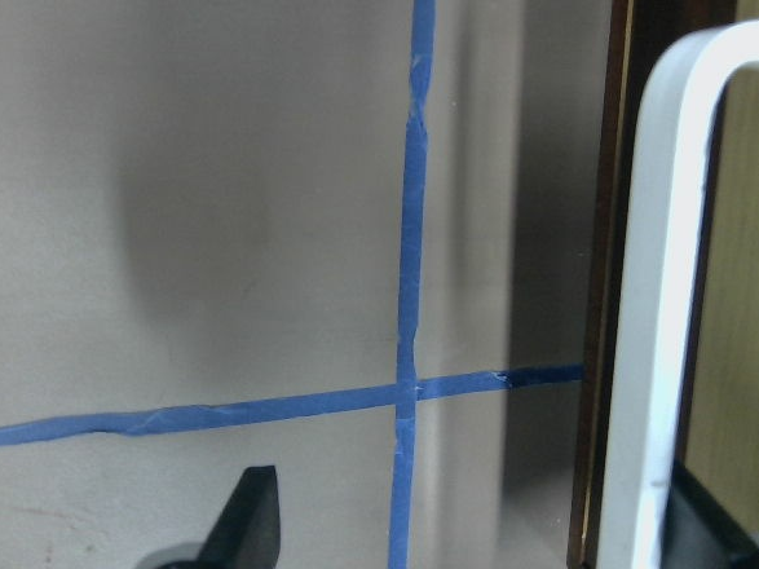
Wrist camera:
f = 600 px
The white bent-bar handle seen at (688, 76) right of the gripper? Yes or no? Yes.
